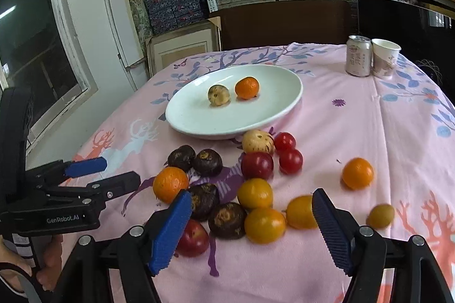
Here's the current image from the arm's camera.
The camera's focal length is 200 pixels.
Would moving the gripper leftward in the image take it from the orange at pixel (172, 180) toward the red tomato at pixel (291, 159)?
no
If someone looked at this image through the back of the sheet, on which side of the orange at pixel (172, 180) would they see the red tomato at pixel (291, 159), left or right?
left
